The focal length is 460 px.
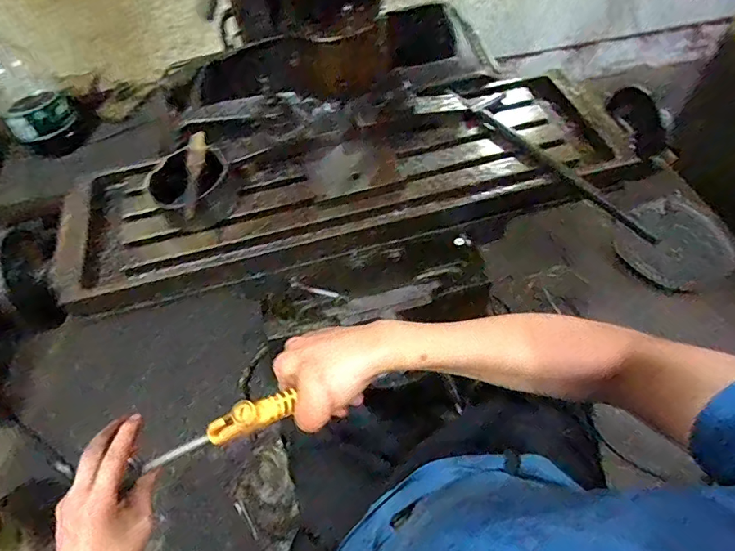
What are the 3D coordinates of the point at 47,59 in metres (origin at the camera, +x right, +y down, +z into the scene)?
(-1.081, -0.730, 1.555)

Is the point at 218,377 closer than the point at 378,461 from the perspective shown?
No

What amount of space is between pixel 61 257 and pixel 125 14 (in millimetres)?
1251

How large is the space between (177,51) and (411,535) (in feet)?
5.612

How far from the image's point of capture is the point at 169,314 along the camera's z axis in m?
1.443

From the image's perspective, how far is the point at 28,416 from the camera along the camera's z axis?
141.1 centimetres

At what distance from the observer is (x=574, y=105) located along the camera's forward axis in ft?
2.411

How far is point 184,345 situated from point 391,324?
1.237 m

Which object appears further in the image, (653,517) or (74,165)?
(74,165)

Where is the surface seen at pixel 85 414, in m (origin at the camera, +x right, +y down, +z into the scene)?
(-0.899, 0.445, 1.471)

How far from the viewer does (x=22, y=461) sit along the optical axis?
136.8 cm

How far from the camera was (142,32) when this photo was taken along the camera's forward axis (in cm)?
154.7

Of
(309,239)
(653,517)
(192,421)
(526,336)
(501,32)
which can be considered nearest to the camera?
(653,517)

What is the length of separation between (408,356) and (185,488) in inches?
44.66

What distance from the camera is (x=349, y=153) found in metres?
0.668

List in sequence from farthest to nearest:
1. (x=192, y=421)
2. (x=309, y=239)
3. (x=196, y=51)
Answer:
(x=196, y=51) → (x=192, y=421) → (x=309, y=239)

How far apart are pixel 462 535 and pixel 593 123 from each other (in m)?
0.628

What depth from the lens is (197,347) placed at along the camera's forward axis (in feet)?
4.810

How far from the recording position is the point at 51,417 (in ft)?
4.699

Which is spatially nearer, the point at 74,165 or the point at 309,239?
the point at 309,239

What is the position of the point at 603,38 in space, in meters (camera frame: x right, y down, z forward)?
(1.036, -1.040, 2.023)

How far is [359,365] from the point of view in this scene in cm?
37.4

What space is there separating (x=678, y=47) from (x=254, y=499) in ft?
7.609
